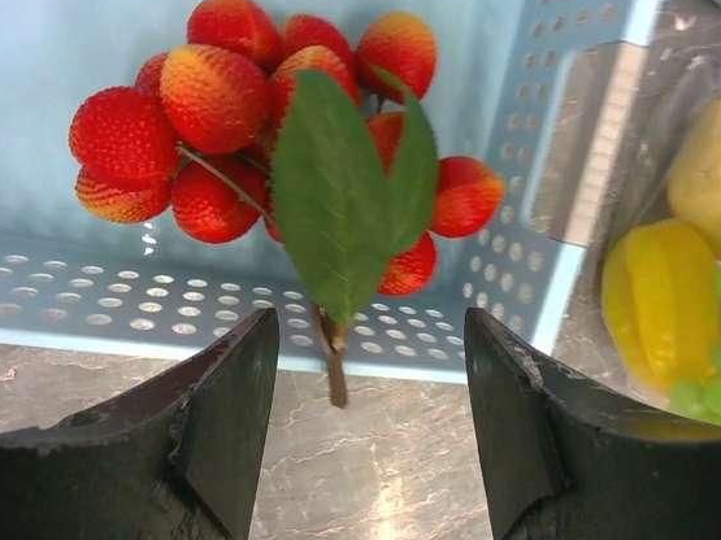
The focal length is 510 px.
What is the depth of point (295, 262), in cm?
16.6
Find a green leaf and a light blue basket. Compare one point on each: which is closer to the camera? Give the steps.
Green leaf: at (330, 181), depth ≈ 15.4 cm
Light blue basket: at (59, 21), depth ≈ 21.2 cm
Depths: 15.4 < 21.2
Closer: green leaf
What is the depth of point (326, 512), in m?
0.309
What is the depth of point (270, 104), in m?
0.176
